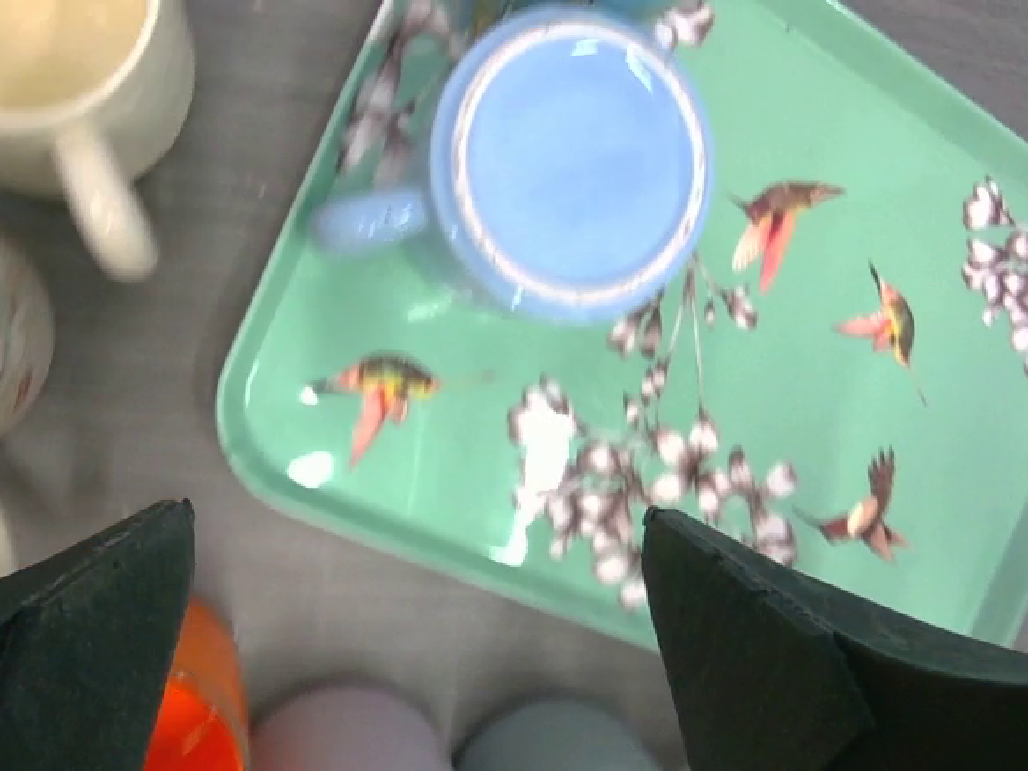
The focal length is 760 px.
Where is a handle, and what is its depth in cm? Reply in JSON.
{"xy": [110, 219], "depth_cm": 22.9}
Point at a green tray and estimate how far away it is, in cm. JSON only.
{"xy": [499, 488], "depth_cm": 34.6}
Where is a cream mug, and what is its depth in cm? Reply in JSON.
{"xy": [43, 87], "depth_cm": 21.9}
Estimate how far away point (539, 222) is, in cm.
24.7
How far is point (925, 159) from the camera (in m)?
0.384
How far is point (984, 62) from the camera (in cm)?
39.0
